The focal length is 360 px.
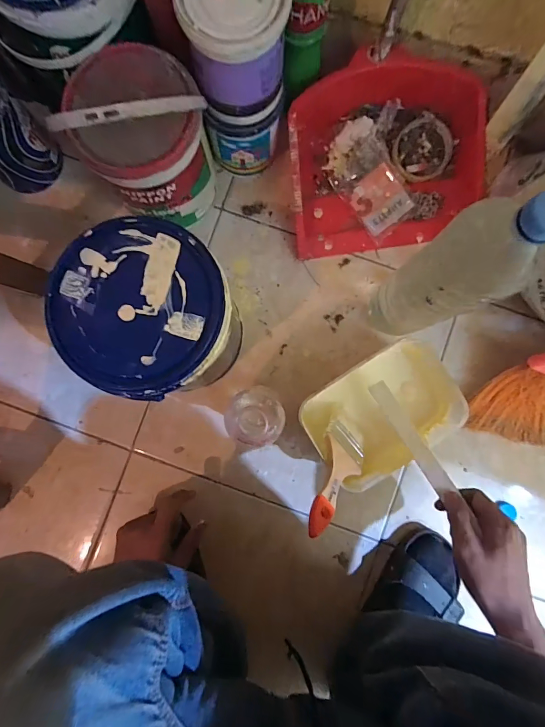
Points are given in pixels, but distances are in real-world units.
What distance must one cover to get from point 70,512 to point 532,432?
2.326ft

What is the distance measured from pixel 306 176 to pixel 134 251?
13.00 inches

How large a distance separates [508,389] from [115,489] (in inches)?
23.66

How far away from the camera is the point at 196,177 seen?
0.476 m

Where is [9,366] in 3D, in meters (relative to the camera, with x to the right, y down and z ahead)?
(-0.410, 0.004, 0.566)

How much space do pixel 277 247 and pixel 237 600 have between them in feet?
1.737

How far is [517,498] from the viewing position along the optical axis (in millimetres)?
552

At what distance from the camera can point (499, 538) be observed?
1.245ft

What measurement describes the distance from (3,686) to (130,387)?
0.809ft

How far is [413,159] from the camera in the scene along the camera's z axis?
0.564 m

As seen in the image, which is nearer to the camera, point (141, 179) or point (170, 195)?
point (141, 179)

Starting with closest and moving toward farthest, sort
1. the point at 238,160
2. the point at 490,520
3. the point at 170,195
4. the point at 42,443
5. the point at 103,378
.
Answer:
1. the point at 103,378
2. the point at 490,520
3. the point at 170,195
4. the point at 238,160
5. the point at 42,443

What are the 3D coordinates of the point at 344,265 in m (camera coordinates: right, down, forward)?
(0.112, -0.153, 0.568)

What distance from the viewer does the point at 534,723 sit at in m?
0.193

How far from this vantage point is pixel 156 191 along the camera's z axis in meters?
0.456

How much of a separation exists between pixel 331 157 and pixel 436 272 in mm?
322

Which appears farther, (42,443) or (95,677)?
(42,443)

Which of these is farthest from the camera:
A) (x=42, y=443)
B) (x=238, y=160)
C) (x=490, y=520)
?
(x=42, y=443)

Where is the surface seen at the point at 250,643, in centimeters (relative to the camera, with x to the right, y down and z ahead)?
(-3.0, 39.4, 51.0)

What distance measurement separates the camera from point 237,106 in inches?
16.83

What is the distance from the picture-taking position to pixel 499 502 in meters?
0.547

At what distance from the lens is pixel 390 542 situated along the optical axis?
1.792ft

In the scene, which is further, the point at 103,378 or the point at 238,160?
the point at 238,160
